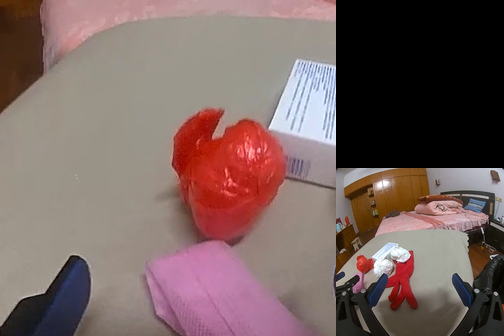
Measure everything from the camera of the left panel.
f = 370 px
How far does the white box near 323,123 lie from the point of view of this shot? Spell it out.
Eight inches
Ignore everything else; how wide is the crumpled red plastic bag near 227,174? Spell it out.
Two inches
